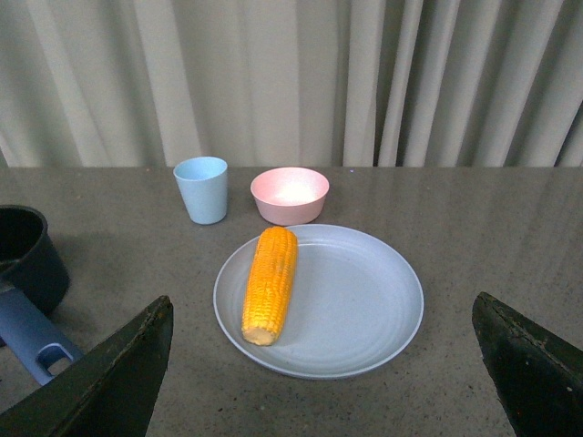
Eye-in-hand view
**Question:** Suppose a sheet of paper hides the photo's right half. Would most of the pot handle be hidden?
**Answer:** no

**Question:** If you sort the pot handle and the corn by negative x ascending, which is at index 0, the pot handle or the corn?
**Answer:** the corn

